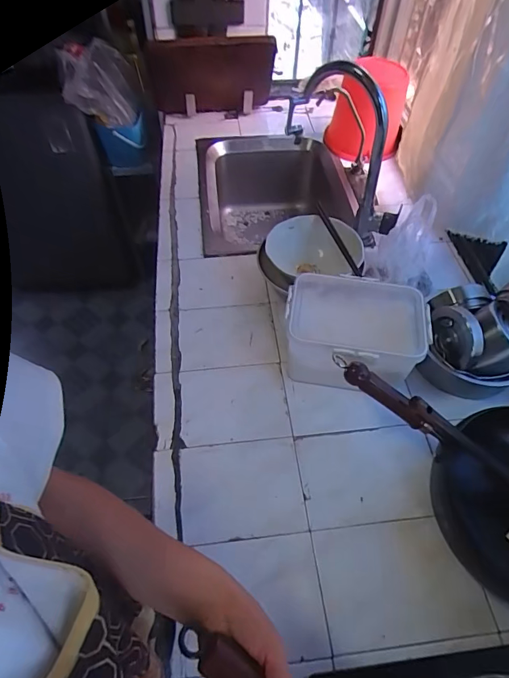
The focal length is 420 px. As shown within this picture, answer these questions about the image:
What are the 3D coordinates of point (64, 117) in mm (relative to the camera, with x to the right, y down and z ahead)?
(-557, -650, 1245)

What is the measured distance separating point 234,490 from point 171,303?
15.79 inches

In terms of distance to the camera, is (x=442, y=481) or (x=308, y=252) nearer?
(x=442, y=481)

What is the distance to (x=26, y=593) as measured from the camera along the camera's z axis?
0.251 metres

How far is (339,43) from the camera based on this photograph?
1.333 metres

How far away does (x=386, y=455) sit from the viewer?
69.0 cm

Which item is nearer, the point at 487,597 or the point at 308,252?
the point at 487,597

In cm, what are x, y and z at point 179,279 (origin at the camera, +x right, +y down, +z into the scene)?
(-16.0, -12.8, 91.2)

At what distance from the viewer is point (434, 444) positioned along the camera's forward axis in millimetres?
614

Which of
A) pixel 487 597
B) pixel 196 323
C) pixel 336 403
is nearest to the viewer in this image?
pixel 487 597

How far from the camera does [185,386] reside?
76.1cm

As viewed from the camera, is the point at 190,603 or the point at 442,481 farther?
the point at 442,481

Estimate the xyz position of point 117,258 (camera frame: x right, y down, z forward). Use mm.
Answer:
(-556, -327, 1729)

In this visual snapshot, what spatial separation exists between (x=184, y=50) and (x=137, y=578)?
1178mm

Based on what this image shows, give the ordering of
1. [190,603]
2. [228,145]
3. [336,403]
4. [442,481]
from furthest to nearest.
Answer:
[228,145] > [336,403] > [442,481] > [190,603]

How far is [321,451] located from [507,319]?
0.381 metres

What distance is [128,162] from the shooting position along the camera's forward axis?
136.6 centimetres

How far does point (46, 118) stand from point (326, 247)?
0.982m

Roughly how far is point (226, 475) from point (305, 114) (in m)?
1.087

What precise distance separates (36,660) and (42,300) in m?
1.701

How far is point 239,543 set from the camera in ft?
2.009

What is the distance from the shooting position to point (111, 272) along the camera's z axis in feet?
5.773

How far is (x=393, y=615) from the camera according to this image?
57.0 centimetres
